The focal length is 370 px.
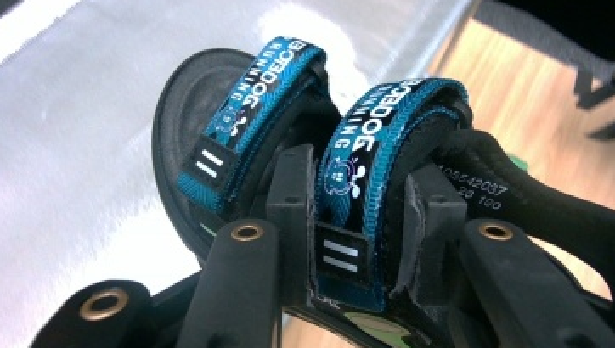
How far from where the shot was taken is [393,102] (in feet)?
0.320

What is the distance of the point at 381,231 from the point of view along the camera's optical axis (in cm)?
8.8

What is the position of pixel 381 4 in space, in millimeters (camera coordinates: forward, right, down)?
(276, 56, -127)

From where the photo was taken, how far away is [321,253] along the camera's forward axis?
94 mm

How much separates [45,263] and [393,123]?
0.691ft

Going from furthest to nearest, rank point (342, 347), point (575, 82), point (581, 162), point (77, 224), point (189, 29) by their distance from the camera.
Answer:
point (575, 82) → point (581, 162) → point (342, 347) → point (189, 29) → point (77, 224)

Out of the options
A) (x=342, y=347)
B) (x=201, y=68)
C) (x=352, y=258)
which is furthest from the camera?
(x=342, y=347)

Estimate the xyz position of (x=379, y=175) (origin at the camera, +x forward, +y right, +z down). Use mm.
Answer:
(88, 17, 0)

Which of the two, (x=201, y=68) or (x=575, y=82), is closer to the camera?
(x=201, y=68)

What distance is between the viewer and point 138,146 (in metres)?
0.236

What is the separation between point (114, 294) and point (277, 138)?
0.066 meters

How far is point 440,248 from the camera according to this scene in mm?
82

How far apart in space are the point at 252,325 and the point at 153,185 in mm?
190

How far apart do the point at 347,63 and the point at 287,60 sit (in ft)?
0.484

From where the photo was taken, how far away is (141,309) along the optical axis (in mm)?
62

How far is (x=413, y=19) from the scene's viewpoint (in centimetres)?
26.8

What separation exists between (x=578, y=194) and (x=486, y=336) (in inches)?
17.33

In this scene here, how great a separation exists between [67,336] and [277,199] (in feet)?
0.149

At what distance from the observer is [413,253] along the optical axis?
85 mm

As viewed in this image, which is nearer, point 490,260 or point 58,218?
point 490,260

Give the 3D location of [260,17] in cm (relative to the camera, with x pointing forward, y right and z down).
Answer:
(27.5, -3.4, -11.4)

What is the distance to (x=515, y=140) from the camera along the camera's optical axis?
1.434ft

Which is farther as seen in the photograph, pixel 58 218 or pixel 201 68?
pixel 58 218
